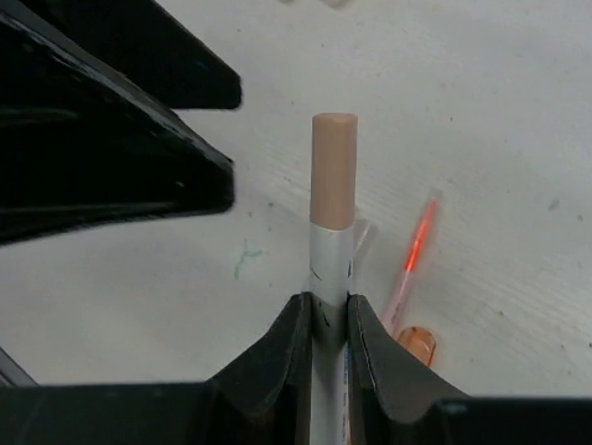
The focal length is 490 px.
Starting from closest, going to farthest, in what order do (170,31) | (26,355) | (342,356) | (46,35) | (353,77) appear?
(46,35)
(342,356)
(170,31)
(353,77)
(26,355)

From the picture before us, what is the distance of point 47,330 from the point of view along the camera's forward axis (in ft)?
1.158

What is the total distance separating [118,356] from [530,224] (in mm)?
271

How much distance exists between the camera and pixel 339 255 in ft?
0.433

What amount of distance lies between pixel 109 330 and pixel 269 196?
14.1 centimetres

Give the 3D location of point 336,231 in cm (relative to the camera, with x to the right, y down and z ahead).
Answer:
(1.1, 0.2, 13.0)

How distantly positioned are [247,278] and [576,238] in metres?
0.194

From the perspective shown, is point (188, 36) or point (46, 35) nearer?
point (46, 35)

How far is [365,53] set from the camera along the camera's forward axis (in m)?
0.329

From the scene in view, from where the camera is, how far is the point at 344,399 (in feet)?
0.484

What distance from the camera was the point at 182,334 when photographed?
0.317m

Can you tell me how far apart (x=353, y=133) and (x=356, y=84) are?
0.211 m

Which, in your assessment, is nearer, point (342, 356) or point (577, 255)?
point (342, 356)

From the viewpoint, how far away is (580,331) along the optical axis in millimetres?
240

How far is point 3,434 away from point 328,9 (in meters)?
0.360

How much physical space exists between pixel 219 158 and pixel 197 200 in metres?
0.011

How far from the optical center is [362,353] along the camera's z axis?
0.314ft

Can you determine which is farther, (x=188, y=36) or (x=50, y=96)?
(x=188, y=36)

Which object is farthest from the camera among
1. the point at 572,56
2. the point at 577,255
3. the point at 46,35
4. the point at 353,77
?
the point at 353,77

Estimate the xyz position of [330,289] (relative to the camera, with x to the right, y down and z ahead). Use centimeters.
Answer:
(1.0, 1.8, 13.4)

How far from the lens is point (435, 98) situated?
0.303m

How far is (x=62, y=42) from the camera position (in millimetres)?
94

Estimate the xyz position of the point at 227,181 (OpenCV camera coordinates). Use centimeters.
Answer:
(-1.5, -0.9, 11.0)
